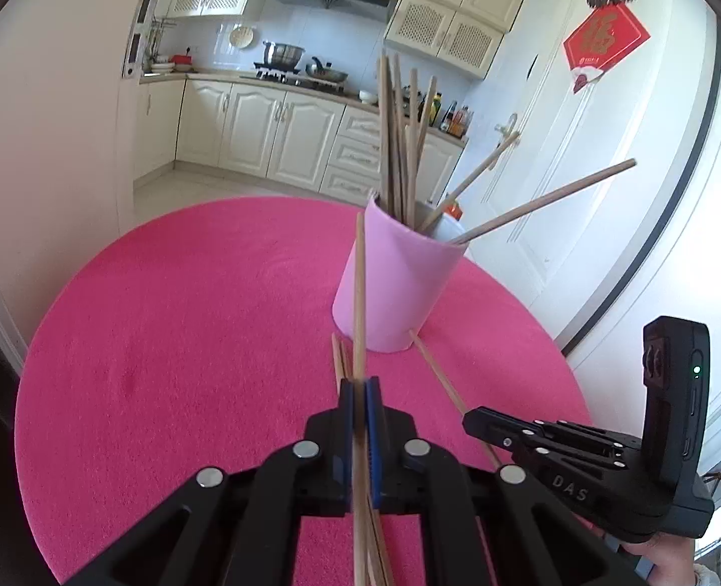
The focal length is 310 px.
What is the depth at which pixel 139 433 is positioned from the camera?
0.433ft

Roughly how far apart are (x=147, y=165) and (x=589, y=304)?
2.38 m

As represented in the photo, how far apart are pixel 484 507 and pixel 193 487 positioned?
0.250ft

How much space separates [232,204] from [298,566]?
384mm

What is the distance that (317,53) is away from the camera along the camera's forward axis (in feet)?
6.08

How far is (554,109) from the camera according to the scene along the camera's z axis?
25.39 inches

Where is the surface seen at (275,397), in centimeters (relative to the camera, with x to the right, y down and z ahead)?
(-5.6, 6.8, 18.9)

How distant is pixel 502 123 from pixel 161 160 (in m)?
2.23

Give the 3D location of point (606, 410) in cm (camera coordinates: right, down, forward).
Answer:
(40.6, 18.5, 35.7)

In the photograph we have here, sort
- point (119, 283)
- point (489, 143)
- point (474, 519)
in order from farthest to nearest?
point (489, 143), point (119, 283), point (474, 519)

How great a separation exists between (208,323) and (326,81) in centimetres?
216.5

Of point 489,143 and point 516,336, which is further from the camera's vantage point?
point 489,143

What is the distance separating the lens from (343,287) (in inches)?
9.95

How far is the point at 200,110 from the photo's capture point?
1.72 meters

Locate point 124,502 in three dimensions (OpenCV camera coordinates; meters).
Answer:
(-0.126, 0.109, 0.097)

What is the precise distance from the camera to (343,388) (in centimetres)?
11.6

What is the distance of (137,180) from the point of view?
5.159 ft

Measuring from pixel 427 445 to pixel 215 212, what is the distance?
353 millimetres

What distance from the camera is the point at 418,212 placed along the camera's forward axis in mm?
246

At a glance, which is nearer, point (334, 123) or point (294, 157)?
point (334, 123)

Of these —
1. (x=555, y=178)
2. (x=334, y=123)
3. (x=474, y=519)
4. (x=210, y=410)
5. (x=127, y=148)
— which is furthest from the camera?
(x=334, y=123)

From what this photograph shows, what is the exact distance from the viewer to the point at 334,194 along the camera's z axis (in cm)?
212.2

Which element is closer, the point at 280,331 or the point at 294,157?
the point at 280,331
